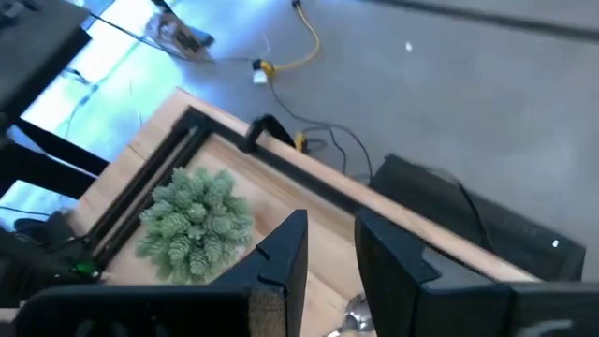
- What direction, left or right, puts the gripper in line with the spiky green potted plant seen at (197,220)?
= left
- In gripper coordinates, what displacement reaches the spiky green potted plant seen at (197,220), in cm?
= left 14.0, then down 12.9, then forward 22.2
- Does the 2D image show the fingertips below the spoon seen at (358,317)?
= no
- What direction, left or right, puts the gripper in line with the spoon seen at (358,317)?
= right
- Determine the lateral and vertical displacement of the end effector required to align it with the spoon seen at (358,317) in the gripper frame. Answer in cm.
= right 5.4, then down 24.4
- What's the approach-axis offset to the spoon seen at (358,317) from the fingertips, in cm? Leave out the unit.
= 18.8
